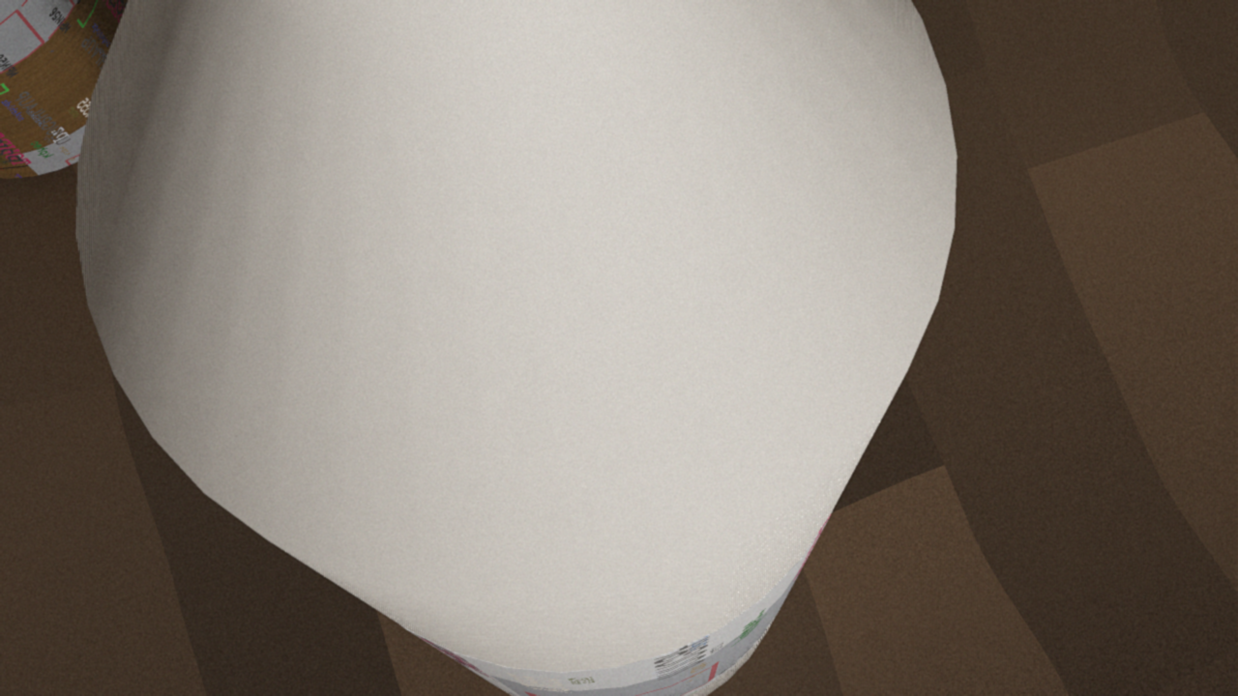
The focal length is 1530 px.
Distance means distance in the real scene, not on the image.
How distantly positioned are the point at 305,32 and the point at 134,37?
31 mm

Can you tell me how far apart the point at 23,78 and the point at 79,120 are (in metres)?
0.03

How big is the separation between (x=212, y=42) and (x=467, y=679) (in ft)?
0.92

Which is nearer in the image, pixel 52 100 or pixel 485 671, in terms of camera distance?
pixel 485 671

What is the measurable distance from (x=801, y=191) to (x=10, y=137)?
310mm

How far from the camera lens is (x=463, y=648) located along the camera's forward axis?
199 mm

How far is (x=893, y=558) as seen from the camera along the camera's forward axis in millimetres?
371

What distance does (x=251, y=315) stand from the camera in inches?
4.76

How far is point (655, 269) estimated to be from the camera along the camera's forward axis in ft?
0.38

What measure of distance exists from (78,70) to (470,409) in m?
0.29

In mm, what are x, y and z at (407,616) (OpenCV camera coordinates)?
(-24, 30, 170)

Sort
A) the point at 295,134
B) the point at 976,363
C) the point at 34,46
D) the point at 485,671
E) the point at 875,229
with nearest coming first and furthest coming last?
the point at 295,134, the point at 875,229, the point at 485,671, the point at 34,46, the point at 976,363

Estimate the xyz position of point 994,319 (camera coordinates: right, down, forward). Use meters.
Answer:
(0.095, -0.007, 0.388)

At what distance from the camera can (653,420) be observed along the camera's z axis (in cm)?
12.6

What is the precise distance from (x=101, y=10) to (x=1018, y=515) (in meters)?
0.26

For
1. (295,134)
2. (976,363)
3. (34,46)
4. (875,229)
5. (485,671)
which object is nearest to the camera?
(295,134)

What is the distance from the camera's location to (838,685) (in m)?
0.36

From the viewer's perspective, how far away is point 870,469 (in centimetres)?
37.8

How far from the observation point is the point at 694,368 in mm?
124

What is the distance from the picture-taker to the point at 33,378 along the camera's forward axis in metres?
0.39

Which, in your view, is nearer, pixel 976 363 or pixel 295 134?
pixel 295 134

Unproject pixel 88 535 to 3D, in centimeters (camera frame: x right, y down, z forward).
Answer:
(-13.2, 4.7, 38.0)

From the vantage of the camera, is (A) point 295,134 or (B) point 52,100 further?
(B) point 52,100
